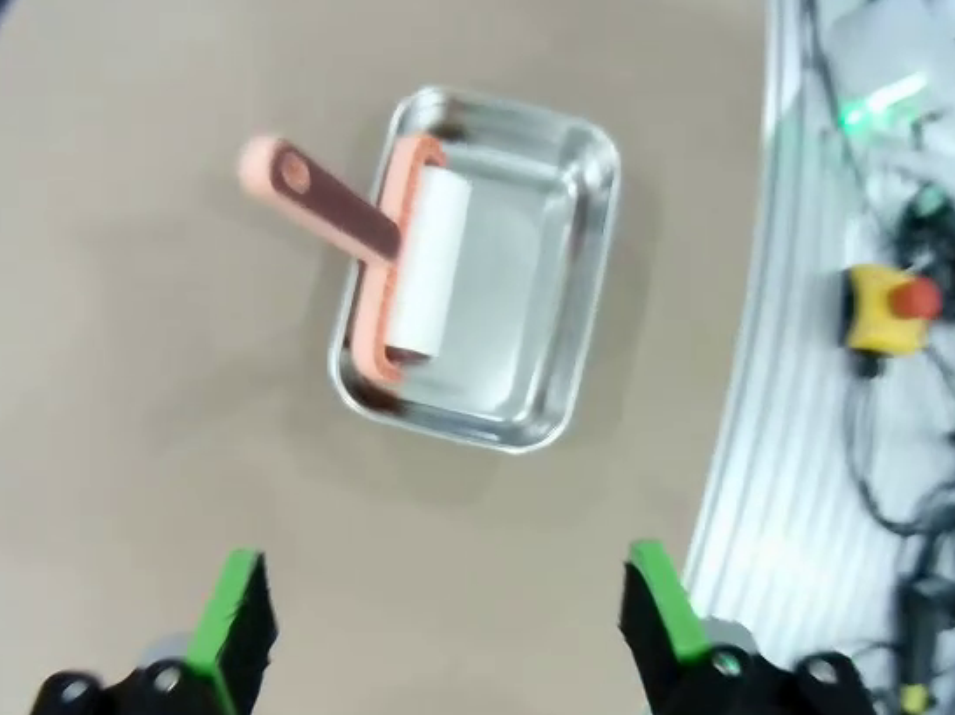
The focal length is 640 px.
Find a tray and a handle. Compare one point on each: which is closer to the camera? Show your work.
Tray: pixel (499, 388), depth: about 37.7 cm
Handle: pixel (282, 175), depth: about 22.1 cm
Comparison: 22.1 < 37.7
Closer: handle
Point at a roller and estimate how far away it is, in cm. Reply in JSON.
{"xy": [406, 240], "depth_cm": 32.3}
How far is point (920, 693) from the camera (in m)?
0.51
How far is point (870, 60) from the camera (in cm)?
49.2
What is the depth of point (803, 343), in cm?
54.0
